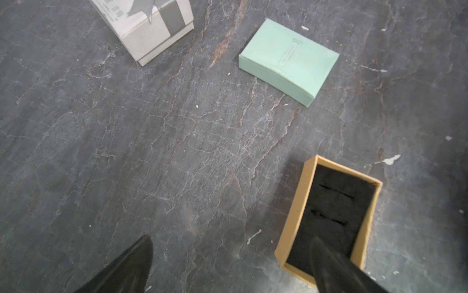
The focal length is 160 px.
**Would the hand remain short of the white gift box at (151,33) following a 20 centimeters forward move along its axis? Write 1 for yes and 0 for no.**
0

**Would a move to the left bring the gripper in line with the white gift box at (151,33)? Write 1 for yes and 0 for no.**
1

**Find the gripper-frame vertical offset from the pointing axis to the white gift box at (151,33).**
10.9 centimeters up

